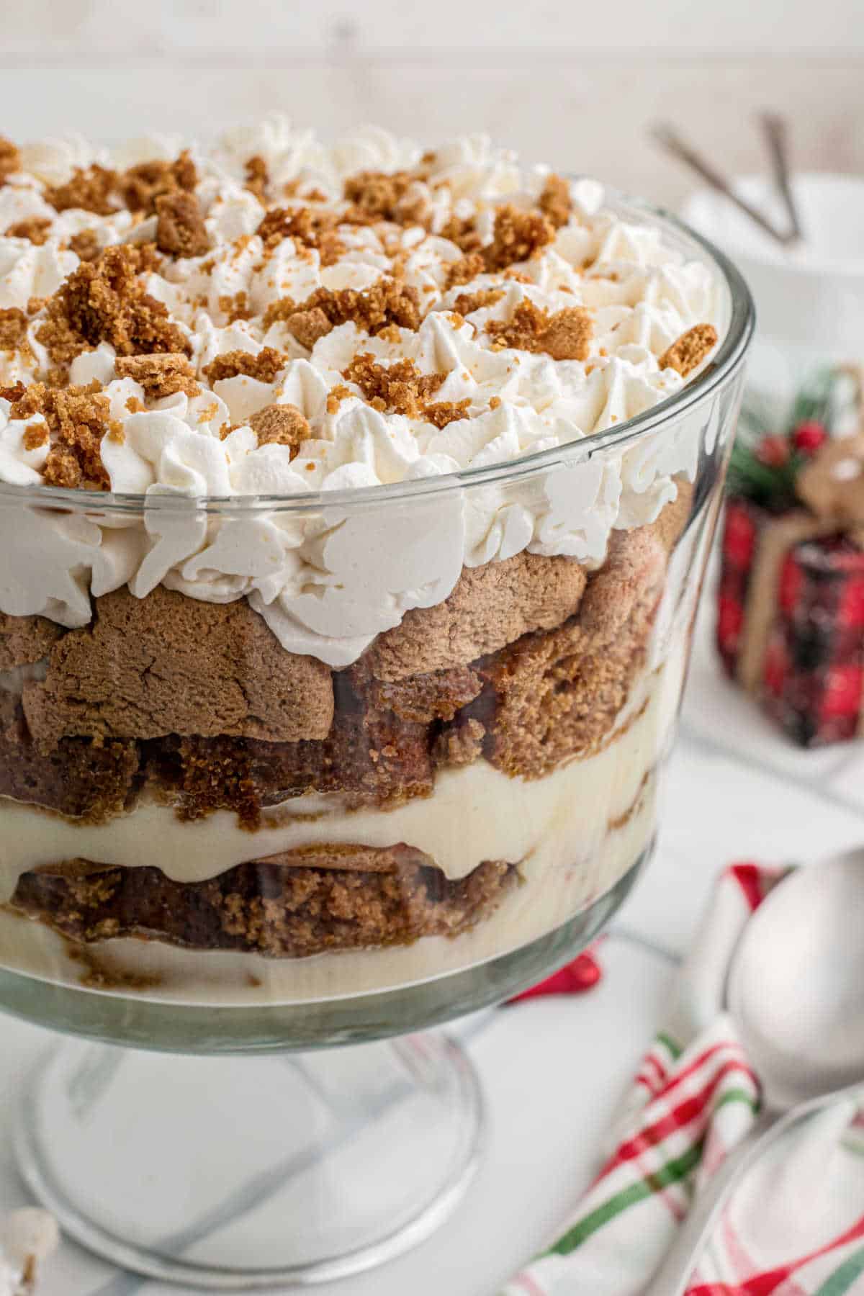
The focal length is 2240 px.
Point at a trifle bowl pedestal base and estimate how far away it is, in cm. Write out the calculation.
Pixel: (253, 1158)
Edges: (19, 1166), (478, 1150)
Size in the image = √((478 - 19)² + (1166 - 1150)²) = 459 px
Real size ≈ 11.3 cm
Depth = focal length × real size / size in the image = 2240 × 11.3 / 459 = 55.1 cm
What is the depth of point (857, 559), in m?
0.676
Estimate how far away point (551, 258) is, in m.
0.520
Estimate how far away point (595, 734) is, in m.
0.464
